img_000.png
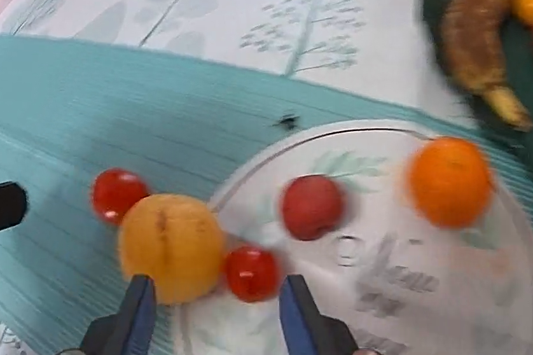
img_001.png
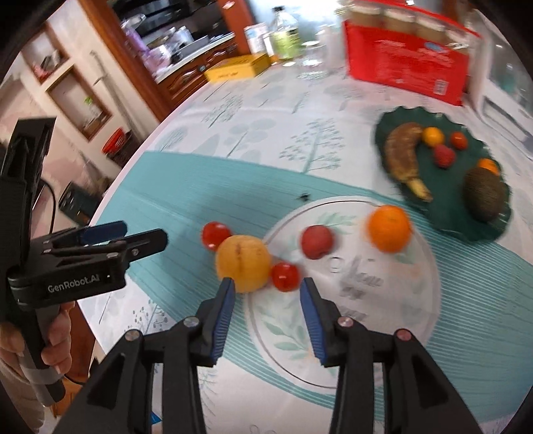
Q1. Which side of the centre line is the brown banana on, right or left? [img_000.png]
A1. right

